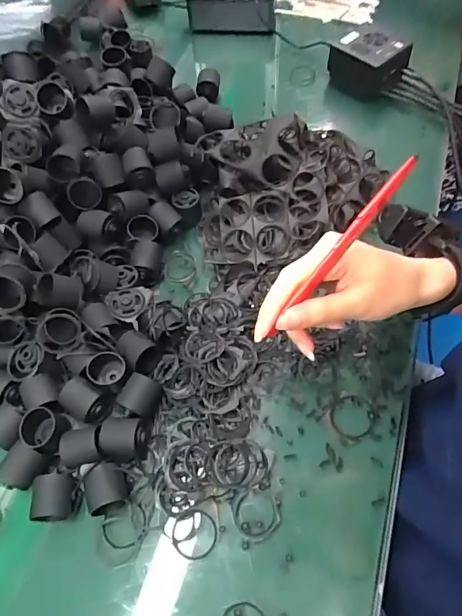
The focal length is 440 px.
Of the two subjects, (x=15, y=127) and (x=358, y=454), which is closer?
(x=358, y=454)

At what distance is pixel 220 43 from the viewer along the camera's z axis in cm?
66.5

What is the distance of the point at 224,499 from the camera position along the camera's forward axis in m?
0.35

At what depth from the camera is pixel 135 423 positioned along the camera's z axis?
0.36 metres

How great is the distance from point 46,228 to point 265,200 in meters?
0.22

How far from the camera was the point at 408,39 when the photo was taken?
54.5cm

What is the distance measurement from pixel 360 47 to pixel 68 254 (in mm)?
433

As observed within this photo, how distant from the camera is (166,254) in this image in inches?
18.44

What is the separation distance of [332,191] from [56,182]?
0.919 feet

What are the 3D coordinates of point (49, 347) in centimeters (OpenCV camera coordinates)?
(-15.5, 3.4, 37.7)

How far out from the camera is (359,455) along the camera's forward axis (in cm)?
35.9

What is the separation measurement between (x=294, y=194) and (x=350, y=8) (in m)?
0.41

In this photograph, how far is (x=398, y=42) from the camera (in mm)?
540

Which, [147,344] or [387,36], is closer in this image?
[147,344]

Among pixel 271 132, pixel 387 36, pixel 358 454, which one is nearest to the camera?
pixel 358 454

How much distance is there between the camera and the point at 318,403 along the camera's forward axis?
0.38 m

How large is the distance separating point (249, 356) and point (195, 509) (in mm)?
133

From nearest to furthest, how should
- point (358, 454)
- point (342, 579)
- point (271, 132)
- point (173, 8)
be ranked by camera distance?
point (342, 579), point (358, 454), point (271, 132), point (173, 8)

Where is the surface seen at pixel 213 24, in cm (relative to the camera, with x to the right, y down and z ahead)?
(-2.5, -41.2, 64.4)

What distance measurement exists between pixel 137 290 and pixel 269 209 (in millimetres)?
168

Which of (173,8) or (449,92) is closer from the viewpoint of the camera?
(449,92)

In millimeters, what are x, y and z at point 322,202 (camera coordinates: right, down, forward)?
(94, -108, 454)

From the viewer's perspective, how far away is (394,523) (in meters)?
0.34
